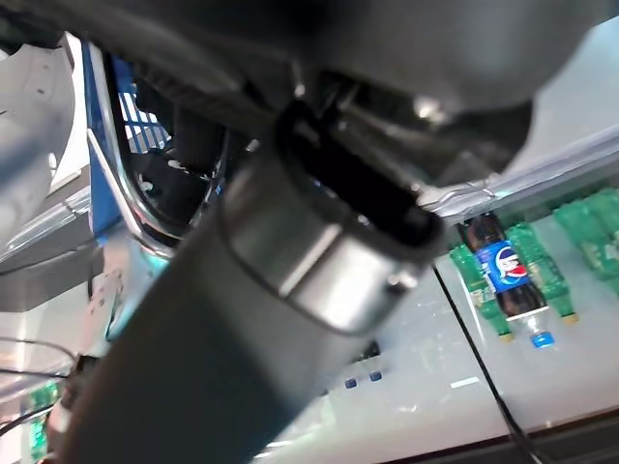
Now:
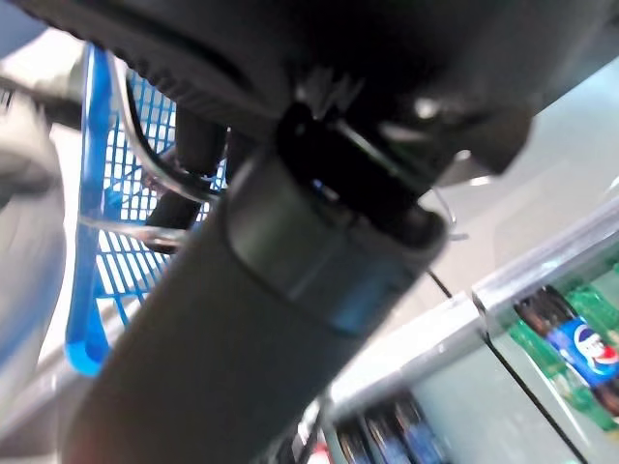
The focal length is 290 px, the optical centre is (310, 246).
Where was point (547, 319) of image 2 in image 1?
[481, 238]
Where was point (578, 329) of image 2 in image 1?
[503, 248]
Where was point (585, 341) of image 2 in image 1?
[505, 259]
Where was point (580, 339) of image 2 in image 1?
[501, 257]
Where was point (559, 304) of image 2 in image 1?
[495, 227]
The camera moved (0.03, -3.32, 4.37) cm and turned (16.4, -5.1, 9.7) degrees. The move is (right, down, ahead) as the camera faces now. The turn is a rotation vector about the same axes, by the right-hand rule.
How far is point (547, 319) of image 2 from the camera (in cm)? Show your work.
Same point in image 1: (481, 238)
Lens distortion: small
With the camera's turn undone = (481, 238) rotated by (-16.4, 5.1, -9.7) degrees = (525, 290)
Disparity in y = 290 - 319 = -29 px
Pixels from centre = 290 - 246 = 44 px
Depth = (focal length * move down - pixels from centre * move ahead) / disparity = (290 * (-3.32) - 44 * 4.37) / (-29) = (-962.8 - 192.28) / (-29) = -1155.08 / (-29) = 39.8 cm
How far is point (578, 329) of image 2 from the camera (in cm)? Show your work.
Same point in image 1: (503, 248)
Lens distortion: small
With the camera's turn undone = (503, 248) rotated by (-16.4, 5.1, -9.7) degrees = (554, 297)
Disparity in y = 297 - 329 = -32 px
Pixels from centre = 297 - 246 = 51 px
Depth = (focal length * move down - pixels from centre * move ahead) / disparity = (290 * (-3.32) - 51 * 4.37) / (-32) = (-962.8 - 222.87) / (-32) = -1185.67 / (-32) = 37.1 cm
